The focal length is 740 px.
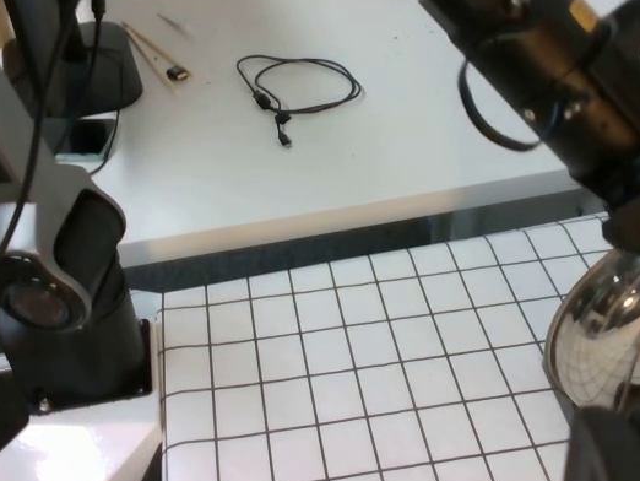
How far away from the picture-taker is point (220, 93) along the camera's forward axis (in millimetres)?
920

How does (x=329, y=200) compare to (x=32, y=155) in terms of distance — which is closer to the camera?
(x=32, y=155)

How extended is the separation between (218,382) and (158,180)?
277 mm

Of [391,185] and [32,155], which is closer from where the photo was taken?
[32,155]

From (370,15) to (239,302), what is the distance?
21.72 inches

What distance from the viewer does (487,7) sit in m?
0.333

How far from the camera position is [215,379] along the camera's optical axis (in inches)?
24.08

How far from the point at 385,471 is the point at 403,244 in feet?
0.935

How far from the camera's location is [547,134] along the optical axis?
372 millimetres

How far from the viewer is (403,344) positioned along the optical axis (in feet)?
2.081

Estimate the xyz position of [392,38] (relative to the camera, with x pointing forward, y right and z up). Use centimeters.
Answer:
(100.3, 9.7, 26.9)

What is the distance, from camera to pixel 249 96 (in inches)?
35.93

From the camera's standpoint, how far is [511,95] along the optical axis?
1.193 feet

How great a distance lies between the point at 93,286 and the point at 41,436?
13.9 cm

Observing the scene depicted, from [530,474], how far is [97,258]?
349mm

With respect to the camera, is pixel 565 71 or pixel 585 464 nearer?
pixel 585 464

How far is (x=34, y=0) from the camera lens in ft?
2.385

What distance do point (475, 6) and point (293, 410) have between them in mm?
360

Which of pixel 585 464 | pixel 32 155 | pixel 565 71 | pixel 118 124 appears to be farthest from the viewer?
pixel 118 124

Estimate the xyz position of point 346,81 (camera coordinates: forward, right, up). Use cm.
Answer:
(92.9, 3.3, 19.7)

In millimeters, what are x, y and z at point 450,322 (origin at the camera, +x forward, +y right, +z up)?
(651, 115, -72)

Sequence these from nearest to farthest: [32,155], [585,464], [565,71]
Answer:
[585,464] < [565,71] < [32,155]

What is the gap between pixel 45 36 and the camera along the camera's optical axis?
754mm
